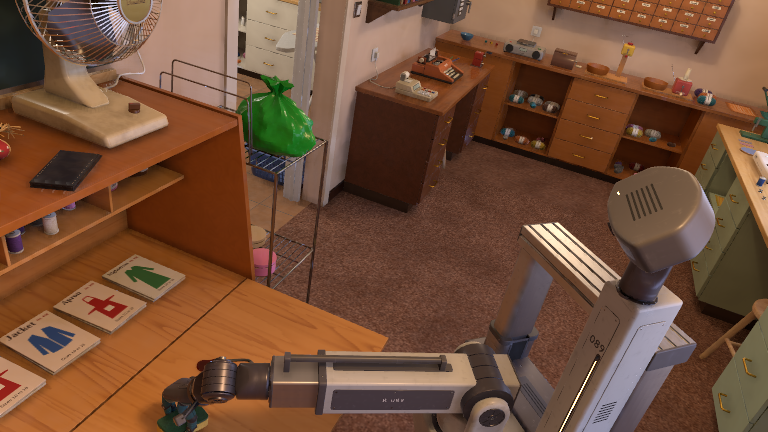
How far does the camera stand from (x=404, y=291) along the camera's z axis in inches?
117.73

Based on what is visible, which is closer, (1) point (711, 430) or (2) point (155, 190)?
(2) point (155, 190)

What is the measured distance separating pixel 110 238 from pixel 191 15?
81.7 cm

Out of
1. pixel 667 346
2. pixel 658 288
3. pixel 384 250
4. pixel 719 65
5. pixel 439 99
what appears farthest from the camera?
pixel 719 65

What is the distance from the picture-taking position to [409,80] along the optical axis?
350.0cm

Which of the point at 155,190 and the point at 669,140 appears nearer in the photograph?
the point at 155,190

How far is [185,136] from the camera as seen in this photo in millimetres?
1385

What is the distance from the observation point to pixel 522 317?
138.5 cm

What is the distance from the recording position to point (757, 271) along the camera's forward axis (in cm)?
305.3

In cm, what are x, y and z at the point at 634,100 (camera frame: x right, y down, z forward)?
(200.3, -92.4, 436.0)

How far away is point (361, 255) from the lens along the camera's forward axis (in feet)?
10.545

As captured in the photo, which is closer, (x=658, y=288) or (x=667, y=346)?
(x=658, y=288)

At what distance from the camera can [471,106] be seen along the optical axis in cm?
432.9

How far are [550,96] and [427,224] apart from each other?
217.6 centimetres

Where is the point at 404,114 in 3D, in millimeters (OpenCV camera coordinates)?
(129, -636, 3419)

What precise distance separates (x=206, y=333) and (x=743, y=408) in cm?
212.6

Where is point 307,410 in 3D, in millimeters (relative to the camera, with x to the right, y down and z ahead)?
(-194, 494, 1384)

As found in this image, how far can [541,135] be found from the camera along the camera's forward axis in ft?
17.034

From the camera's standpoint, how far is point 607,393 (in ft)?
3.240

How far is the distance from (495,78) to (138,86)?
11.791ft

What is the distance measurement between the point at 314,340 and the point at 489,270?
1.900 meters

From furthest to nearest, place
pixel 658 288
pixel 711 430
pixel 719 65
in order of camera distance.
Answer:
pixel 719 65, pixel 711 430, pixel 658 288

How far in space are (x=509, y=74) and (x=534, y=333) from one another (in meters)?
3.593
